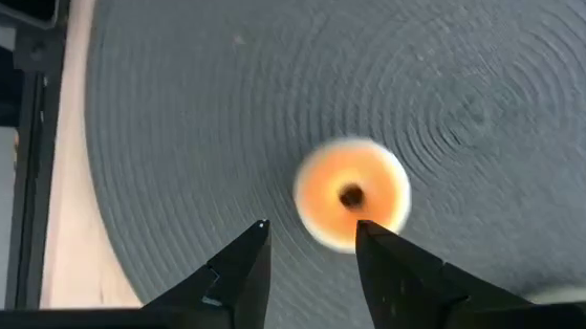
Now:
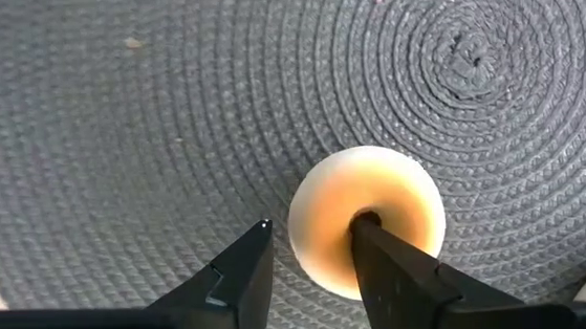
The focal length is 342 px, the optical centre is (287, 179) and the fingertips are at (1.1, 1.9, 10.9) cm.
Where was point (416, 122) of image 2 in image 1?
[424, 153]
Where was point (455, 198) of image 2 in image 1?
[437, 217]
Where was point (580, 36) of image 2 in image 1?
[562, 122]
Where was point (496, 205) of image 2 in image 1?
[466, 229]
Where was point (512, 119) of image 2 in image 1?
[495, 170]
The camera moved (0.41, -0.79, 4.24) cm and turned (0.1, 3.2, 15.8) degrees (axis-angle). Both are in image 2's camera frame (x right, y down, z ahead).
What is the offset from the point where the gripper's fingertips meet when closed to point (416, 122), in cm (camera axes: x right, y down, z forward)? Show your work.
In image 1: (424, 153)
Lens distortion: small
With the camera's turn undone = (424, 153) rotated by (-0.1, -3.2, -15.8) degrees = (391, 121)
Shift in x = 391 - 416 = -25 px
Pixels from centre = 391 - 287 = 104 px
Depth = (focal length * move right - pixels from centre * move ahead) / shift = (342 * 0.41 - 104 * 4.24) / (-25) = (140.22 - 440.96) / (-25) = -300.74 / (-25) = 12.0 cm
Right of the camera = (x - centre x) * depth / focal length = (416 - 287) * 12.0 / 342 = 4.5 cm
Down from the camera = (y - centre y) * depth / focal length = (122 - 179) * 12.0 / 342 = -2.0 cm
From the fingertips = (right, down, depth) - fingertips = (4.5, -2.0, 12.0) - (1.1, 1.9, 10.9) = (3.4, -3.9, 1.1) cm
Would closing now pinch that exact spot? no
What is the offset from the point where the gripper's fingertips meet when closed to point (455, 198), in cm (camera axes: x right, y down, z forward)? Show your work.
In image 1: (437, 217)
Lens distortion: small
With the camera's turn undone = (437, 217) rotated by (-0.1, -3.2, -15.8) degrees = (420, 178)
Shift in x = 420 - 455 = -35 px
Pixels from centre = 420 - 287 = 133 px
Depth = (focal length * move right - pixels from centre * move ahead) / shift = (342 * 0.41 - 133 * 4.24) / (-35) = (140.22 - 563.92) / (-35) = -423.7 / (-35) = 12.1 cm
Right of the camera = (x - centre x) * depth / focal length = (455 - 287) * 12.1 / 342 = 5.9 cm
Down from the camera = (y - centre y) * depth / focal length = (198 - 179) * 12.1 / 342 = 0.7 cm
From the fingertips = (right, down, depth) - fingertips = (5.9, 0.7, 12.1) - (1.1, 1.9, 10.9) = (4.8, -1.2, 1.2) cm
Would closing now pinch that exact spot? no
